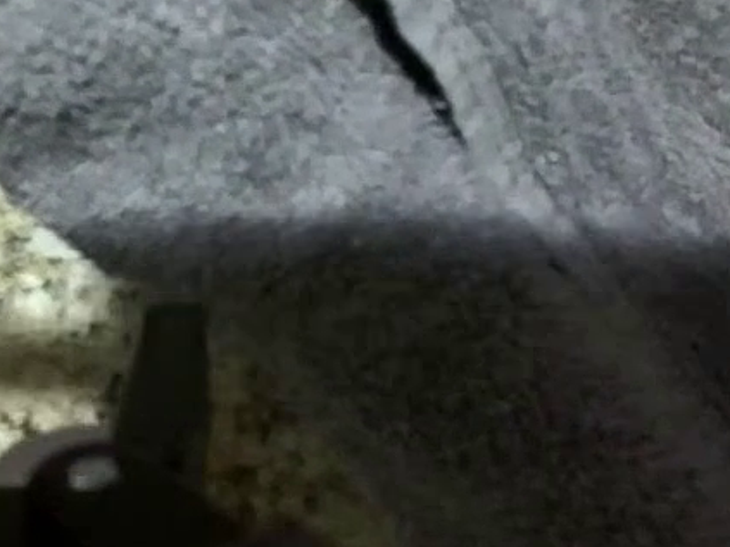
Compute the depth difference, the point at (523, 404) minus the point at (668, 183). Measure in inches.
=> -1.3
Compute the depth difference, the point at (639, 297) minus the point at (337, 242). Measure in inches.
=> 1.5
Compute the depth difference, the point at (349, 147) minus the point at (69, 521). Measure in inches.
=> 3.0
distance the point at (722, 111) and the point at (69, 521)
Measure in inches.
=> 6.3
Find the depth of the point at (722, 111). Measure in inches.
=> 9.1
